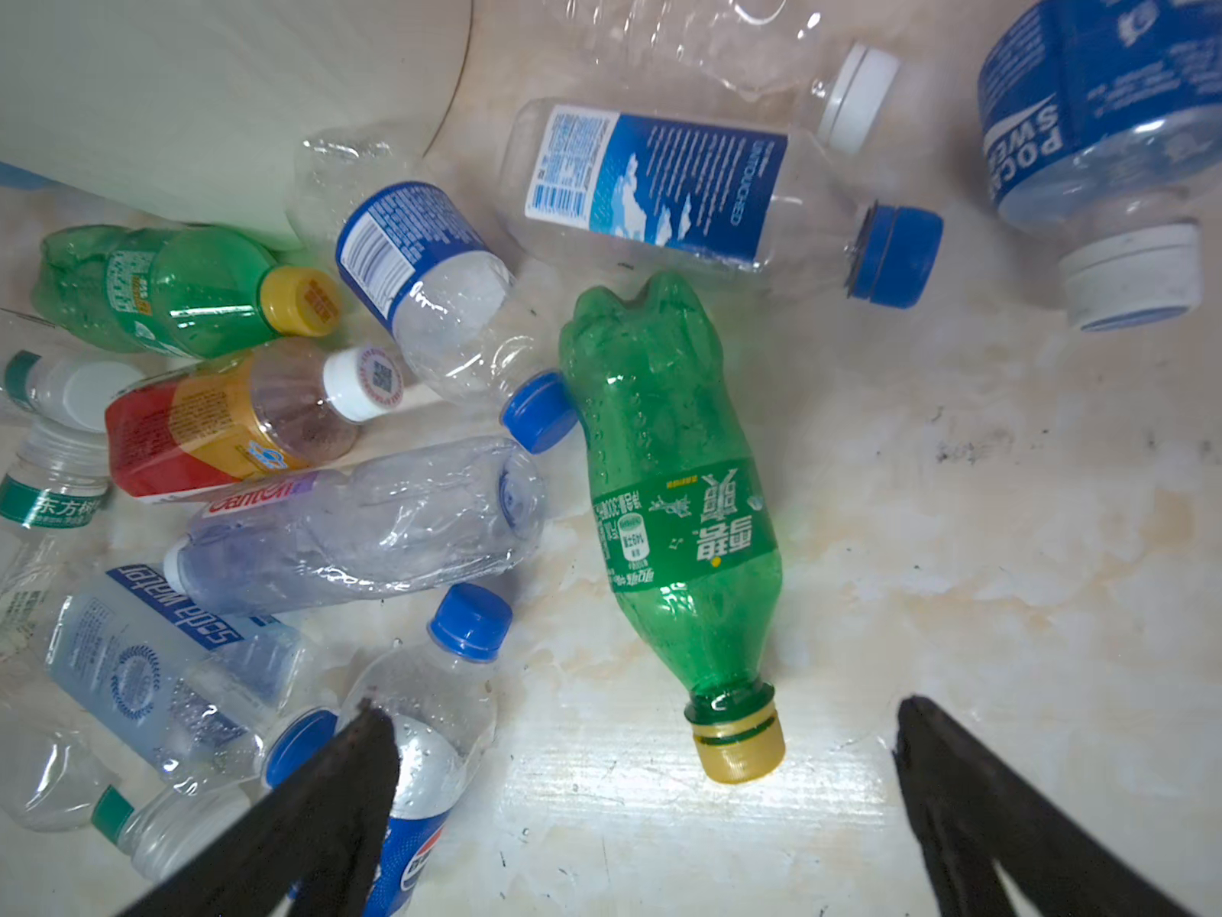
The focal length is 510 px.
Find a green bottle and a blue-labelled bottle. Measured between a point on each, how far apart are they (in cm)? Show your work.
Green bottle: pixel (693, 565), depth ≈ 16.2 cm
Blue-labelled bottle: pixel (1121, 90), depth ≈ 13.7 cm
Offset across the image ≈ 16.8 cm
Depth offset = 16.2 - 13.7 = 2.5 cm
Distance = √(offset across the image² + depth offset²) = √(16.8² + 2.5²) = 17.0 cm
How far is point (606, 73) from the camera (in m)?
0.245
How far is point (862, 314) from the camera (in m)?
0.207
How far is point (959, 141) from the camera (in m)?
0.201
